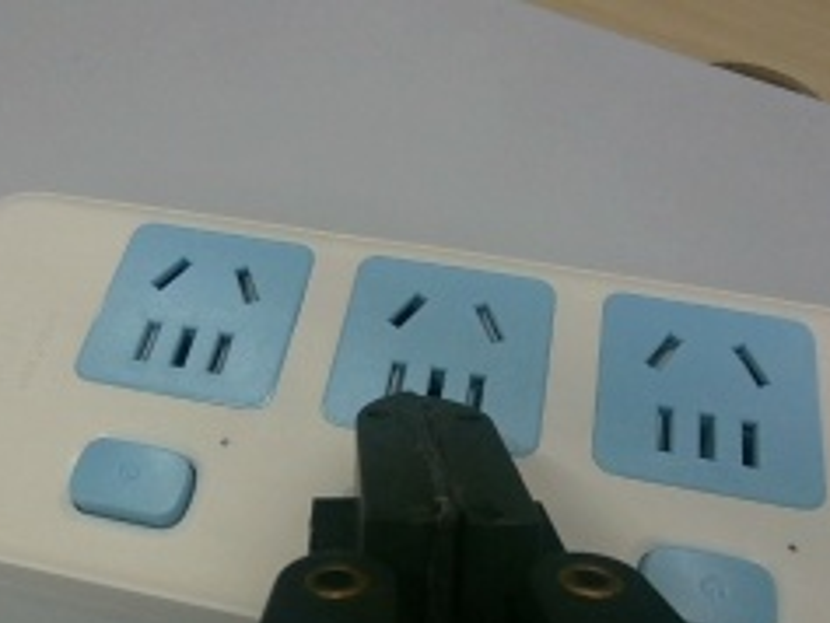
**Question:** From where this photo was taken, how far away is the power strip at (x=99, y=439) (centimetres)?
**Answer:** 11.7

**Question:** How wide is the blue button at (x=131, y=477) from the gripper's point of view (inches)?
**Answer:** 0.4

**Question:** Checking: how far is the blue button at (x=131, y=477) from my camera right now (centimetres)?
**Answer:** 11.4

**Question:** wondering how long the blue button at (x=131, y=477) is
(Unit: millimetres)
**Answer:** 18

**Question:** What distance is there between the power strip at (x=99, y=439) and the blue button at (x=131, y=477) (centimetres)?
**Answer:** 0.9

